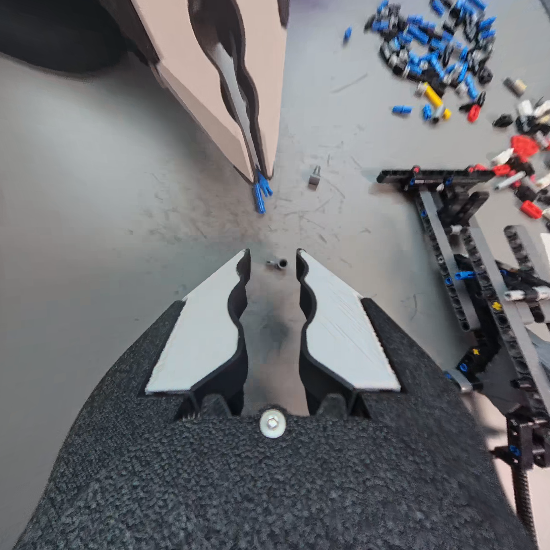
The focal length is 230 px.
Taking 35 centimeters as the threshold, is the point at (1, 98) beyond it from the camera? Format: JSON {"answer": false}
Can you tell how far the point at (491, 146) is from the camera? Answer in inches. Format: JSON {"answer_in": 8.5}
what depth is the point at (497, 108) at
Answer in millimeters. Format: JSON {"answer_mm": 228}
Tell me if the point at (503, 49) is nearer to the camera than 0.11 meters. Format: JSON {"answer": false}
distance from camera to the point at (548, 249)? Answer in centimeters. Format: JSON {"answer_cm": 19.7}
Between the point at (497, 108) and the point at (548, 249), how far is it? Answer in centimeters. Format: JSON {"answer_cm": 14.6}
